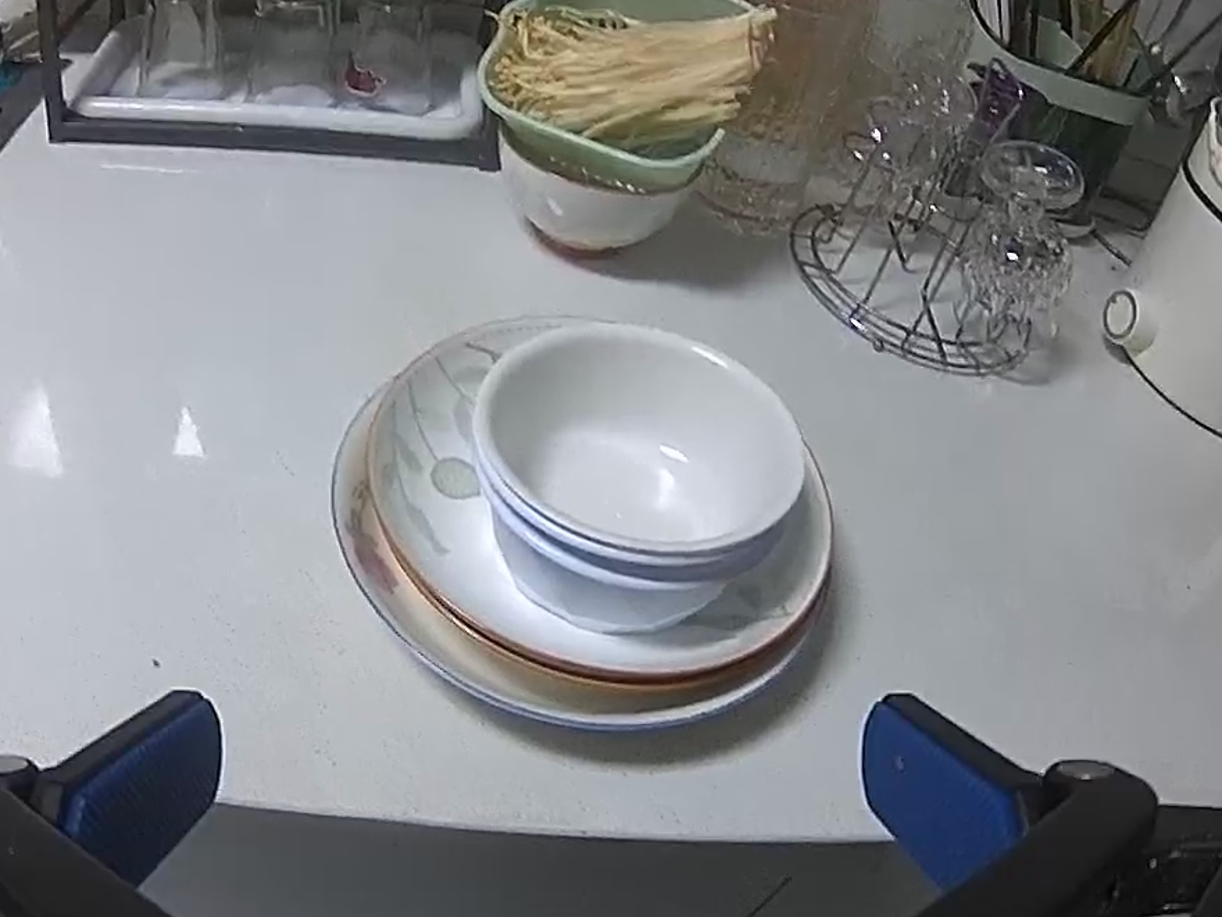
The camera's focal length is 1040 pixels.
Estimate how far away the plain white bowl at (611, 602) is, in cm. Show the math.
True size ≈ 7.1 cm
Opposite edges: (500, 553), (689, 616)
Size in the image = √((689 − 500)² + (616 − 553)²) = 199 px
Distance from the camera = focal length × true size / size in the image = 1040 × 7.1 / 199 = 37.1 cm
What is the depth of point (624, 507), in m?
0.411
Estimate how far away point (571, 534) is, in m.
0.334
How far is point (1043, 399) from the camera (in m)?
0.582
